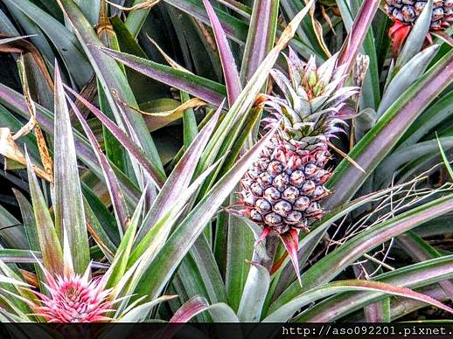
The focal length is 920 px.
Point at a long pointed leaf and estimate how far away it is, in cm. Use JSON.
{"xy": [67, 184], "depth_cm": 99.1}
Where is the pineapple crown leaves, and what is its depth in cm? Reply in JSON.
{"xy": [309, 99], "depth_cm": 92.0}
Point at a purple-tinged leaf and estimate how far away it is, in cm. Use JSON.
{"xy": [410, 110], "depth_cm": 116.2}
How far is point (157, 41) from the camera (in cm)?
155.6
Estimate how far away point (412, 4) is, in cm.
124.0
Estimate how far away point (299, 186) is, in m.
0.955
